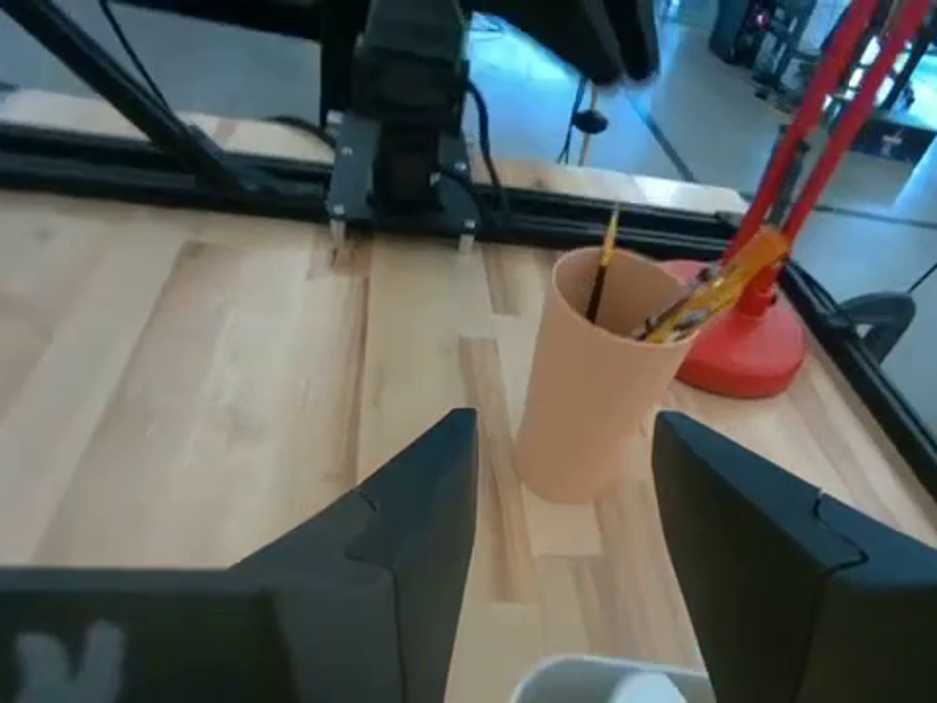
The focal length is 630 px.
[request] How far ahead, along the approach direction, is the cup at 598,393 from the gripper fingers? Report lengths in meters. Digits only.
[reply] 0.181
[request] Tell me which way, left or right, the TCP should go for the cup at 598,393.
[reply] right
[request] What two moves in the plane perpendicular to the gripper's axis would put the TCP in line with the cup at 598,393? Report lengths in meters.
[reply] 0.028 right and 0.068 down
